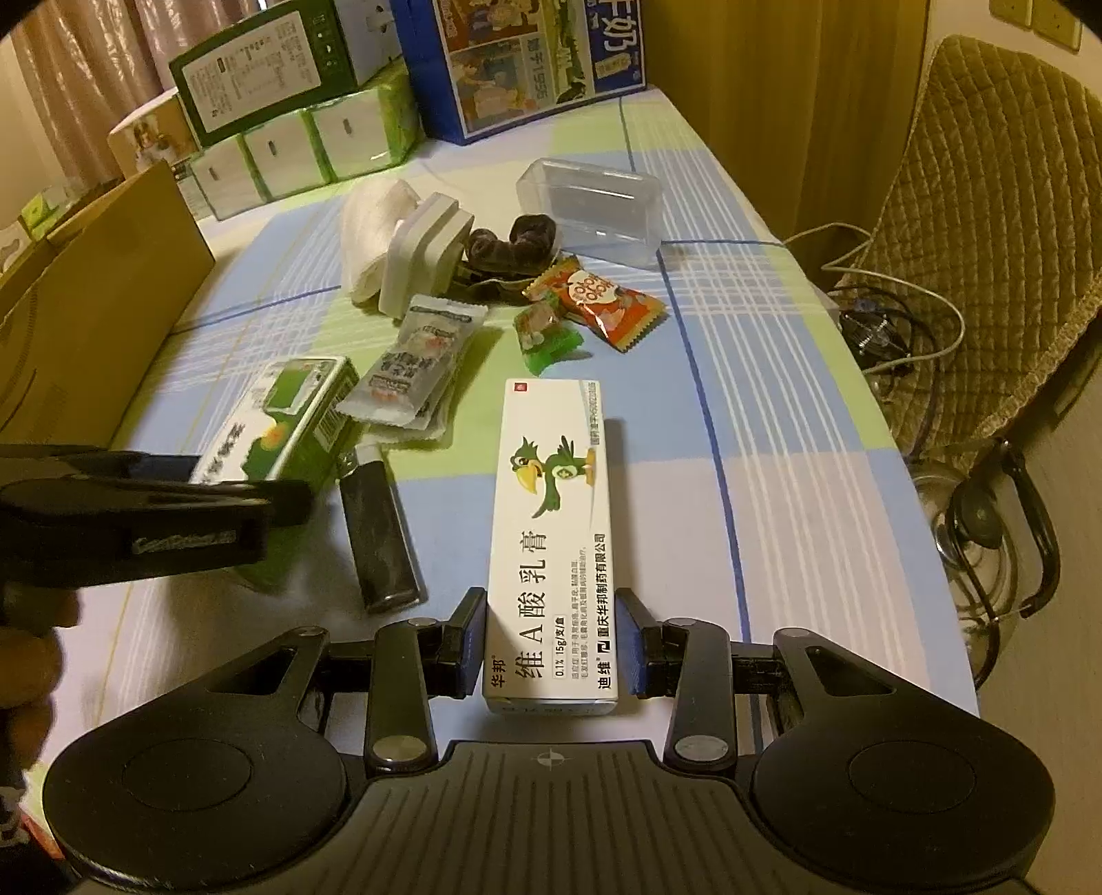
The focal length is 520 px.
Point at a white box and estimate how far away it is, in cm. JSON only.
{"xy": [549, 623], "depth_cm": 13.5}
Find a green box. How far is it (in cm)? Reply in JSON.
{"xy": [284, 430], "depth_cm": 21.0}
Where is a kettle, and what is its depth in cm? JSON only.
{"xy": [977, 554], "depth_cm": 29.9}
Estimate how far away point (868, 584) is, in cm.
17.1
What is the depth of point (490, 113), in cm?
44.7
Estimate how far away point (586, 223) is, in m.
0.293
